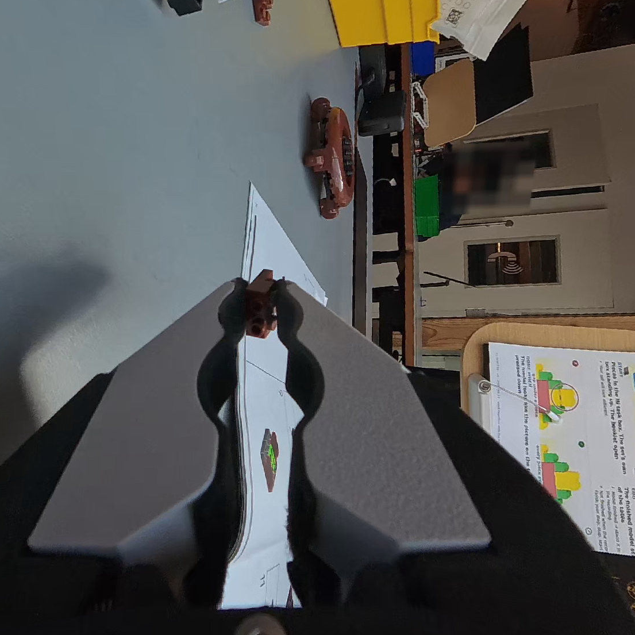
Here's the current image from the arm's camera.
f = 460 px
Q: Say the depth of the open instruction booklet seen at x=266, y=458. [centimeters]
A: 23.4
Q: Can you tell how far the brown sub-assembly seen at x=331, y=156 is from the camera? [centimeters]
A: 35.8
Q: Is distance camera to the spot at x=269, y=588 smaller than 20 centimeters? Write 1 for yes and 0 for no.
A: 0
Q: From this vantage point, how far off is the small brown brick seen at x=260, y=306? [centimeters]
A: 13.4
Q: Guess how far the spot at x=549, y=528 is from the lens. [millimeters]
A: 70
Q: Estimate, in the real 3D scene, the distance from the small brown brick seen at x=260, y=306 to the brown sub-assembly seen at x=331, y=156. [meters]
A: 0.254
